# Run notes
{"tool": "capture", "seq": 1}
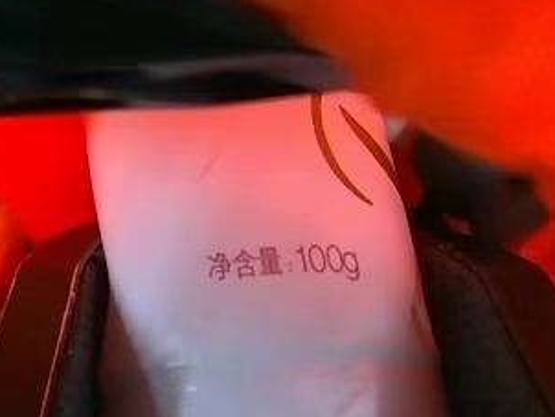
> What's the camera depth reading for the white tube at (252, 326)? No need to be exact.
74 millimetres
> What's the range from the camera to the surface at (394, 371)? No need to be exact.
76 millimetres
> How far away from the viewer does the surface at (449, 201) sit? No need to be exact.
95 millimetres
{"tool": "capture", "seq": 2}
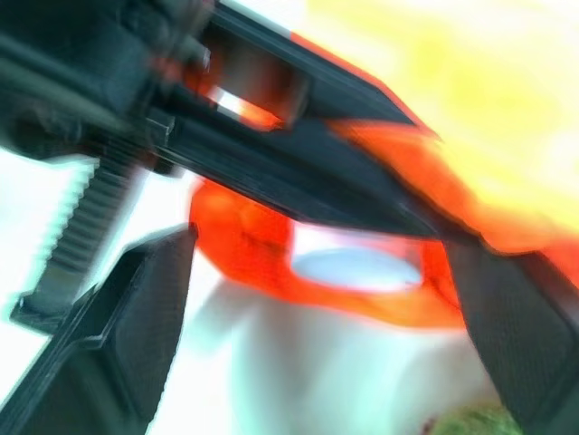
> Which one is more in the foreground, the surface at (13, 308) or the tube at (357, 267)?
the surface at (13, 308)
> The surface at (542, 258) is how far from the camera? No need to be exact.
68 millimetres
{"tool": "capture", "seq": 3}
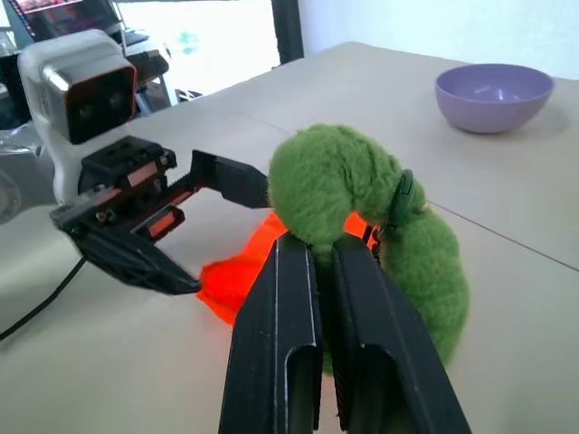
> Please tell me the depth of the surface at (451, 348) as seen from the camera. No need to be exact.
100 millimetres
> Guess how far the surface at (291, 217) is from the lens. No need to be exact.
89 millimetres
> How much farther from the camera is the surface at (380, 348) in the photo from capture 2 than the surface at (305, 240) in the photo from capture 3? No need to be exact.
34 millimetres
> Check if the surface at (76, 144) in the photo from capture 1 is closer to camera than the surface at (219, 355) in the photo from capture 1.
no
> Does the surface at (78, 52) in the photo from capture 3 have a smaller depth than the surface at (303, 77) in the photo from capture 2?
no
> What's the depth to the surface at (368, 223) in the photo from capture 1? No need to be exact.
81 millimetres
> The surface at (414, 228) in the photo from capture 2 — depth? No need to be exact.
72 millimetres
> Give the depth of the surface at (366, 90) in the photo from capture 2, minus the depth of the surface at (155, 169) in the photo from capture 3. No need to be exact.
-153 millimetres
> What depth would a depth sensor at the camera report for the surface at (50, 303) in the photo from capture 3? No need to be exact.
327 millimetres
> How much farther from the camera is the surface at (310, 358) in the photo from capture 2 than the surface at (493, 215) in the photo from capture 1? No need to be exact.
31 millimetres
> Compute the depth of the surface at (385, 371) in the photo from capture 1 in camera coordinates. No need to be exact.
75 millimetres
